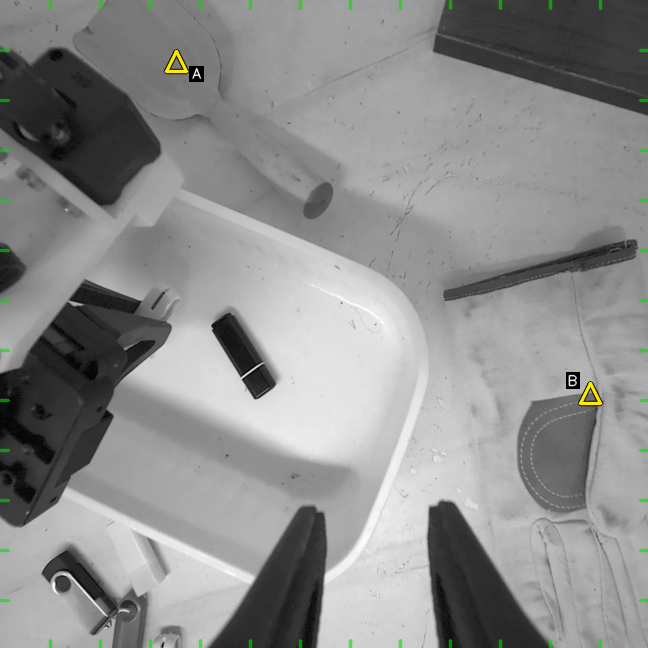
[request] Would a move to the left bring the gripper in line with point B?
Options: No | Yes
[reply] No
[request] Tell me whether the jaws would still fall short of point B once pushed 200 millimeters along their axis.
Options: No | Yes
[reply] No
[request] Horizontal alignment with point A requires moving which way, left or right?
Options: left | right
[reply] left
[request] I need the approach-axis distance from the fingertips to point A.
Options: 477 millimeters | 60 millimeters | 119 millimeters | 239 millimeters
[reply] 239 millimeters
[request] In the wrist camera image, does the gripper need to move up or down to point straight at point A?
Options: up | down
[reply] up
